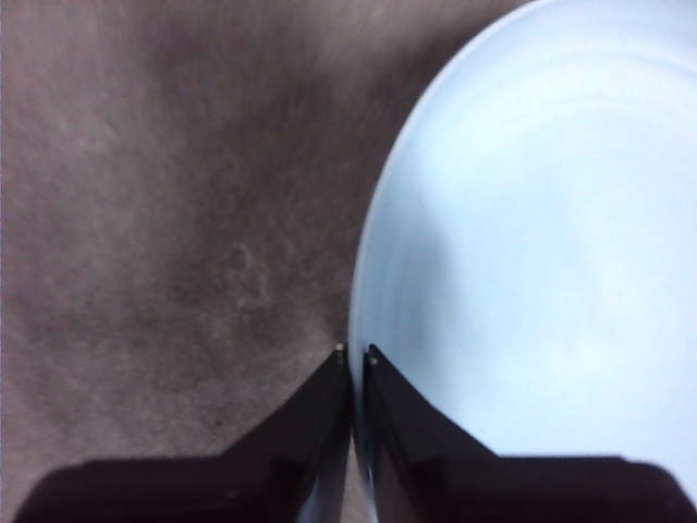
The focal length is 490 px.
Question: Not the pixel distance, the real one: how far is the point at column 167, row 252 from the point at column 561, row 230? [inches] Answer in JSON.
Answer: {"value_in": 5.4}

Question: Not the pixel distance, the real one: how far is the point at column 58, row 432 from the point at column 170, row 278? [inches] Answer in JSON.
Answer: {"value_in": 2.5}

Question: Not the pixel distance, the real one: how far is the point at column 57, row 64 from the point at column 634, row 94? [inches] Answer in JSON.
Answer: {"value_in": 8.1}

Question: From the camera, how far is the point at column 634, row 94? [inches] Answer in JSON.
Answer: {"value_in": 6.8}

